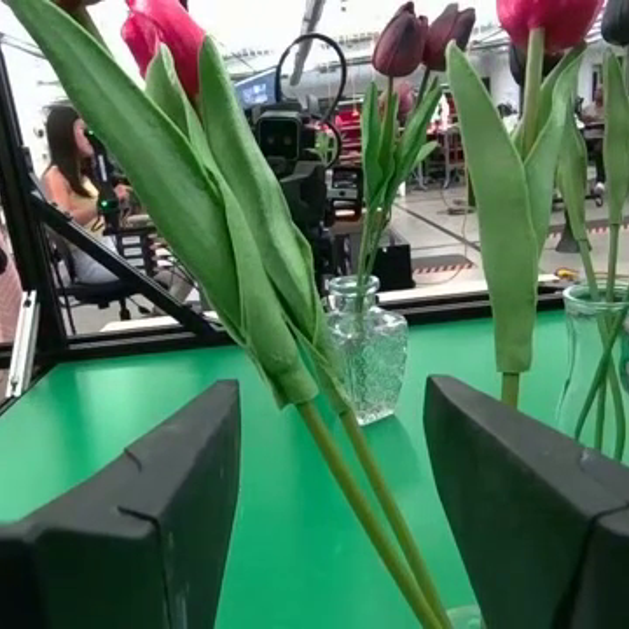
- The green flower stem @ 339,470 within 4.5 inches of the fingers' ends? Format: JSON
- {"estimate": true}
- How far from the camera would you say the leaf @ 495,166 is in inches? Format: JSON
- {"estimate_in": 6.9}
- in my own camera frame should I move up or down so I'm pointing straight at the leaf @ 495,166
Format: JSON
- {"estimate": "up"}
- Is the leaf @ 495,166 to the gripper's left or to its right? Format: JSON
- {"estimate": "right"}
